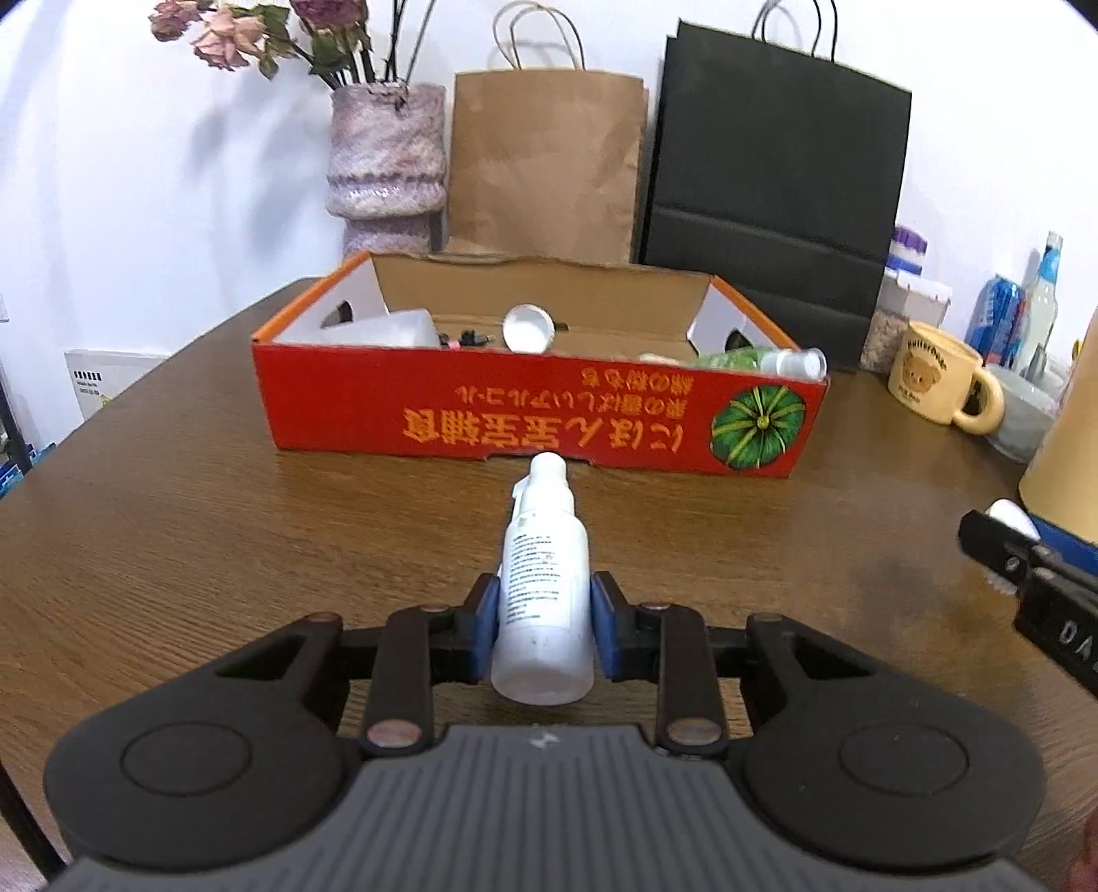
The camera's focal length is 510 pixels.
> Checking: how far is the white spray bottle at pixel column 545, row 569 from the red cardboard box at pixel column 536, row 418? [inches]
About 5.6 in, straight-line.
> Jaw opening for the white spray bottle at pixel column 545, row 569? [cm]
I'd estimate 2.6 cm.
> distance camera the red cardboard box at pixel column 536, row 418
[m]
Roughly 0.273 m.
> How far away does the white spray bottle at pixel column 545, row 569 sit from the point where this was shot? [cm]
14.1 cm from the camera.
